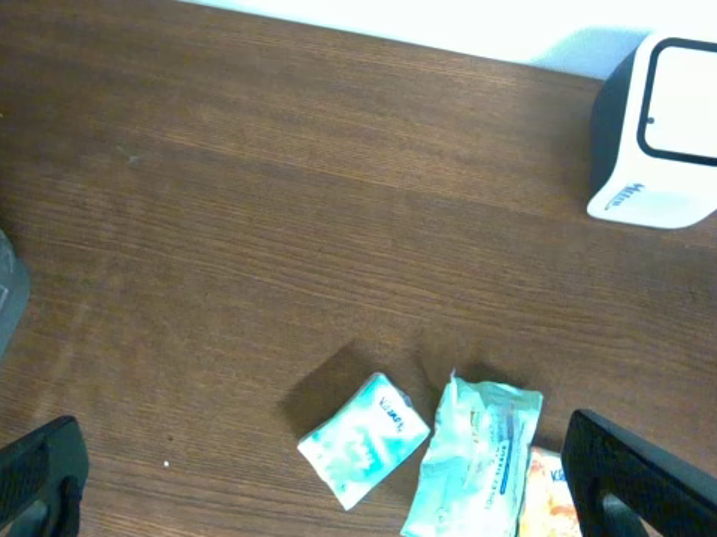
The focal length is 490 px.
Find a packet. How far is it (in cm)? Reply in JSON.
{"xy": [365, 440], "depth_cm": 31.6}
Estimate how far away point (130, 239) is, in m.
0.384
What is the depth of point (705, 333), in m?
0.376
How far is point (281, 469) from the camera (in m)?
0.338
